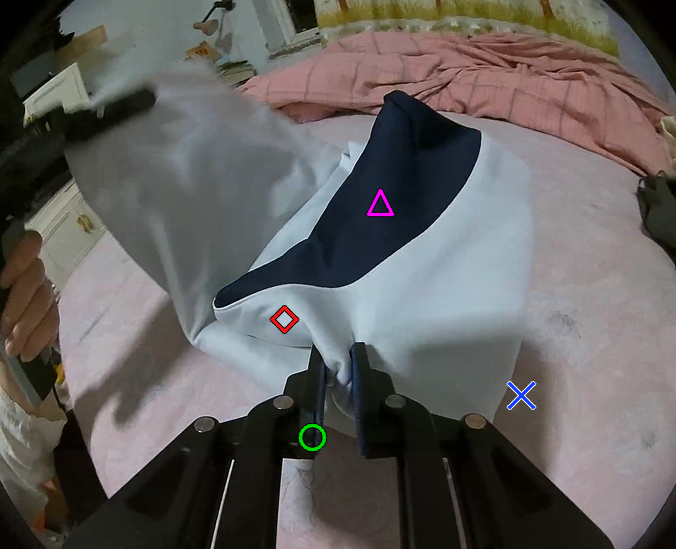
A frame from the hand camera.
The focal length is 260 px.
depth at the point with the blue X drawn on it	10.5 cm.
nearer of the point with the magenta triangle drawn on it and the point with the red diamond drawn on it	The point with the red diamond drawn on it.
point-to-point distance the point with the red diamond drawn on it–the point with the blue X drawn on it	13.6 cm.
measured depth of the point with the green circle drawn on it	6.3 cm.
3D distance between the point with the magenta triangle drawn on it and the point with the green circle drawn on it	13.7 cm.
